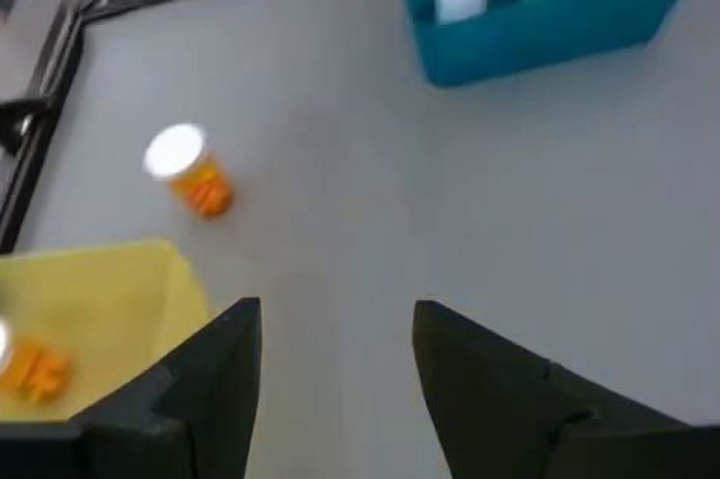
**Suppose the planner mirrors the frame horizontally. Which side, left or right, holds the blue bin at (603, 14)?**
left

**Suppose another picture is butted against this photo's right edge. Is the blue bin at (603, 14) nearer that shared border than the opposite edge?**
yes

